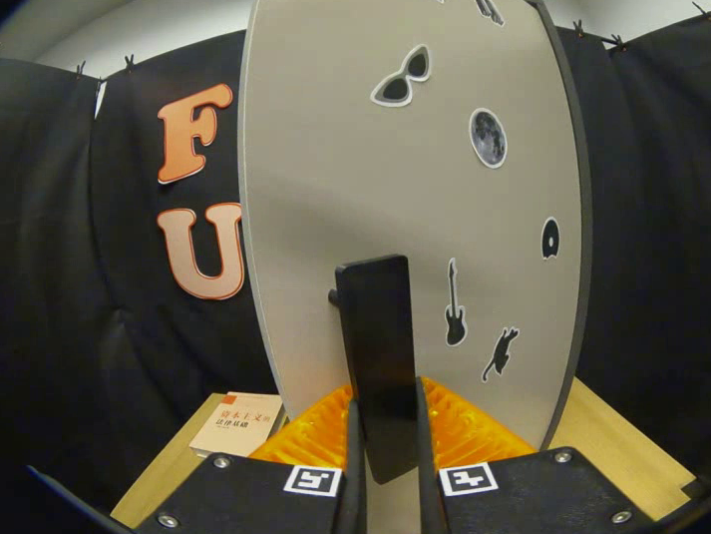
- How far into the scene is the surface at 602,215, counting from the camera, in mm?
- approximately 750 mm
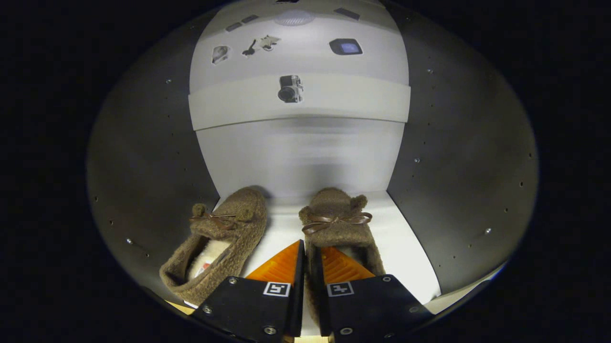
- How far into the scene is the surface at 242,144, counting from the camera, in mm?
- approximately 216 mm
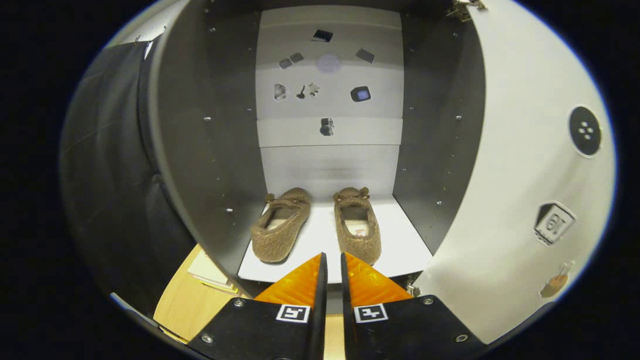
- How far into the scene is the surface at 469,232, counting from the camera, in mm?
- approximately 175 mm
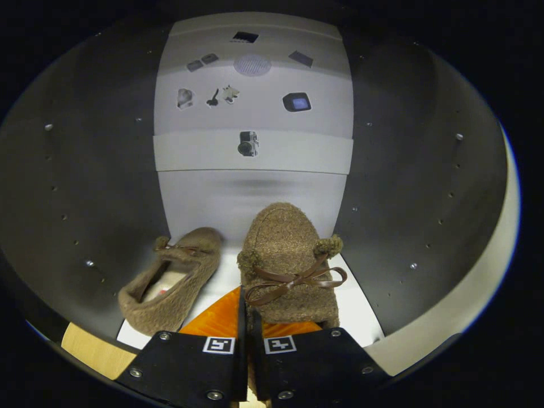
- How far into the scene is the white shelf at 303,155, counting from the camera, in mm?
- approximately 297 mm
